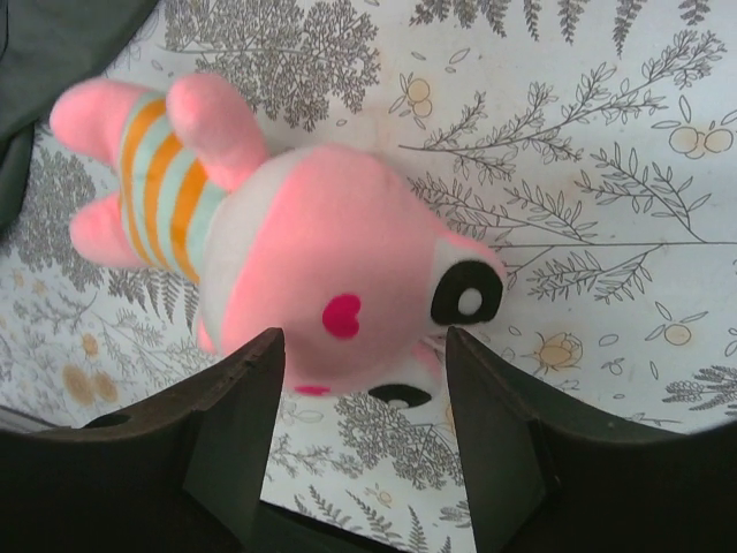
[request] Taking the green cloth at pixel (58, 43) as the fixed target, in which direction, right or left, must the striped shirt at pixel (169, 201) travel within the frame?
[reply] left
[request] i need to know: does the green cloth at pixel (58, 43) go farther from the camera or closer to the camera when it's moved to the striped shirt at pixel (169, 201)?
[reply] closer
[request] Take the striped shirt at pixel (169, 201) as the reference point: in the frame, is the green cloth at pixel (58, 43) up or down from it?
[reply] up
